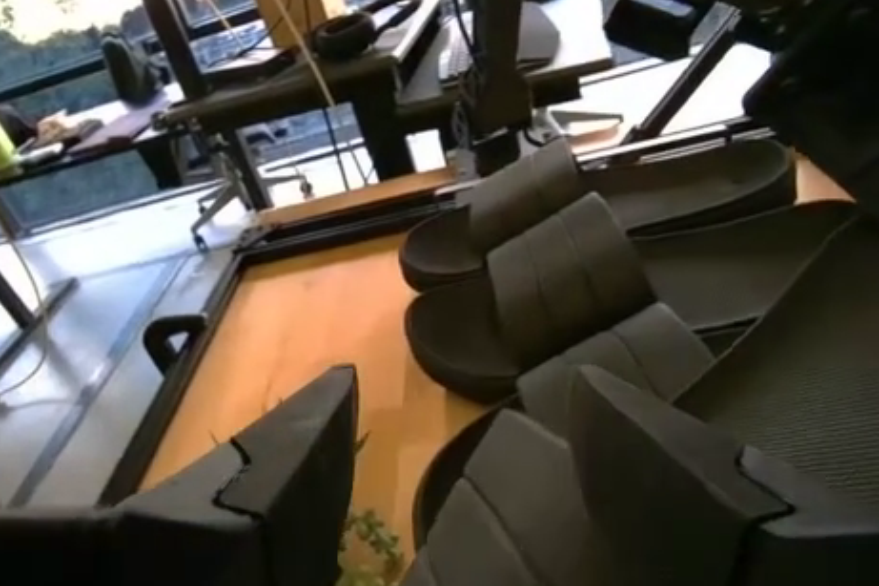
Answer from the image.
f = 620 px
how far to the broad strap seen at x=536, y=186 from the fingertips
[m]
around 0.265 meters

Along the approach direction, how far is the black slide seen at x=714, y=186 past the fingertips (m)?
around 0.275 meters

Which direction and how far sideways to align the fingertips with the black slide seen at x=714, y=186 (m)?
0.177 meters to the right

